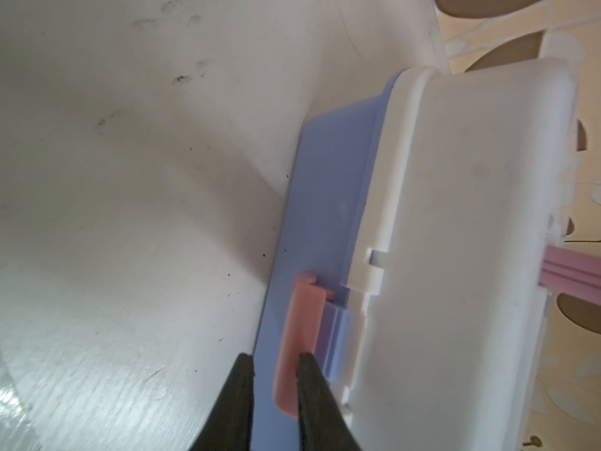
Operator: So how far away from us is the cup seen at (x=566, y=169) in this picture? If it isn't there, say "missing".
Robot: missing
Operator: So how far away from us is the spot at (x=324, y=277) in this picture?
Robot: roughly 5.5 inches
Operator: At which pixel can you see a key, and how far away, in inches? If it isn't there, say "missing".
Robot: missing
